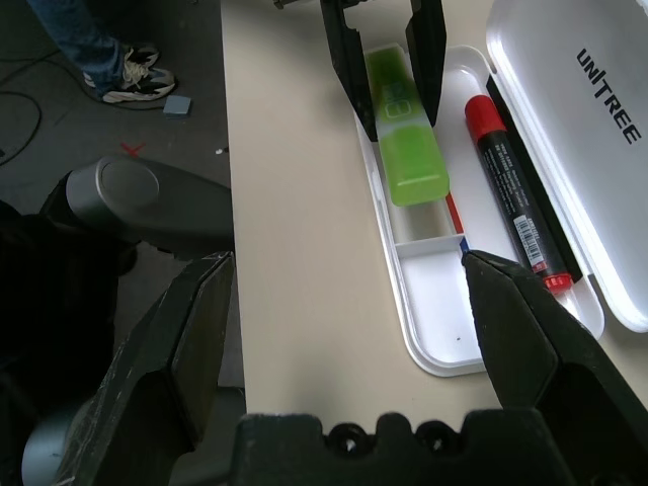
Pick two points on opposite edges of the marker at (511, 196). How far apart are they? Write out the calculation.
True size: about 1.6 cm
Opposite edges: (498, 203), (529, 189)
Size in pixels = sqrt((529 - 498)^2 + (203 - 189)^2) = 34 px
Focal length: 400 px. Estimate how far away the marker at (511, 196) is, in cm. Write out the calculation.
Distance from the camera = focal length * true size / size in pixels = 400 * 1.6 / 34 = 18.8 cm
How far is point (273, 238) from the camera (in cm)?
22.3
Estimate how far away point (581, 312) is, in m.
0.181
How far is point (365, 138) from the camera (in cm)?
24.3
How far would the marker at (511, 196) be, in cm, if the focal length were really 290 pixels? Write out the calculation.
Distance from the camera = focal length * true size / size in pixels = 290 * 1.6 / 34 = 13.6 cm
